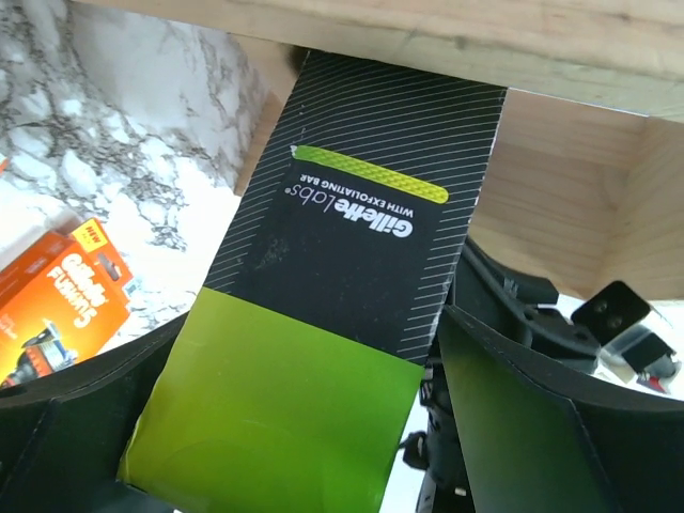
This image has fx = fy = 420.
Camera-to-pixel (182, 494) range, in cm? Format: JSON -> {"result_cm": 8.7}
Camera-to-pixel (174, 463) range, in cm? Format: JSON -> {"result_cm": 8.9}
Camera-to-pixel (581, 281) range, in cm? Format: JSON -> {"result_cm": 42.3}
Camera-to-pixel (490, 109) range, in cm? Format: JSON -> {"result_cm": 11.2}
